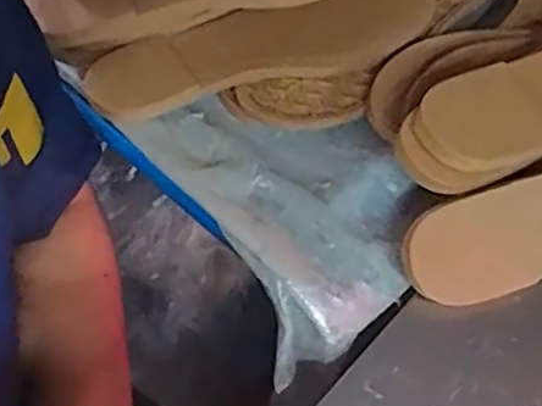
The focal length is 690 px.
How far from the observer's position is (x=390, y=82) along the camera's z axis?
451 millimetres

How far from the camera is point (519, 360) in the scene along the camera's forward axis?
1.247 feet

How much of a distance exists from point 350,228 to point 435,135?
70 millimetres

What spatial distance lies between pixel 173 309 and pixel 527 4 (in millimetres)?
410

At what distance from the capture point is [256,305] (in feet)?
2.259

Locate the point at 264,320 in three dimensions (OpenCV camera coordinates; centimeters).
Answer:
(-0.8, 11.6, 68.0)

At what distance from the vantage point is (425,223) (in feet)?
1.270

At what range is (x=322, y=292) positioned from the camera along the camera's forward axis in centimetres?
38.0

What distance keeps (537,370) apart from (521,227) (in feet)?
0.253

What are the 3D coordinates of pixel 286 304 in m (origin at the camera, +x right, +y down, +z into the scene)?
(0.007, 0.057, 0.385)

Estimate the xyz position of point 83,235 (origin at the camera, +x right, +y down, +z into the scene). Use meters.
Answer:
(-0.109, 0.019, 0.389)

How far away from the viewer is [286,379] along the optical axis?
39.9 cm

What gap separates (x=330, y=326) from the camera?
14.88 inches

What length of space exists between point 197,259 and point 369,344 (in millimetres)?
356

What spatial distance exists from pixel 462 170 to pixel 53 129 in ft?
0.708

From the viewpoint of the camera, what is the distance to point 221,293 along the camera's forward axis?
697 millimetres

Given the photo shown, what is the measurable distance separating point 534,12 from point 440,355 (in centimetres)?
25.7

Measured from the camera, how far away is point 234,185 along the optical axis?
41.5 cm

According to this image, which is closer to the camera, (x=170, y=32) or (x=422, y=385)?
(x=422, y=385)
